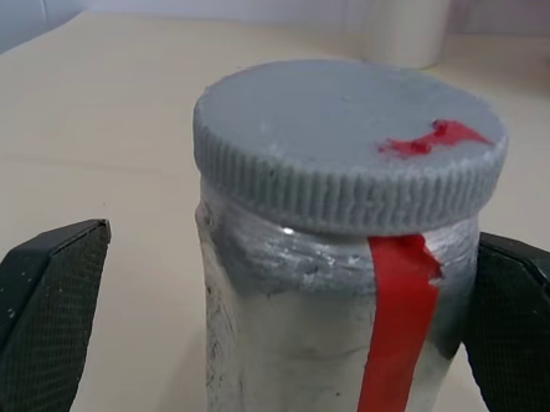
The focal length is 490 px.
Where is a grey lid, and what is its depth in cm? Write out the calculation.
Pixel: (294, 135)
Opposite edges: (193, 134), (503, 161)
Size in pixels = √((503 - 193)² + (161 - 134)²) = 311 px
Physical size ≈ 4.2 cm
Distance from the camera = focal length × physical size / size in pixels = 490 × 4.2 / 311 = 6.6 cm
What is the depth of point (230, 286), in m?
0.072
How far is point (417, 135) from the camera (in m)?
0.066
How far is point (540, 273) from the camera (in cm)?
7.1
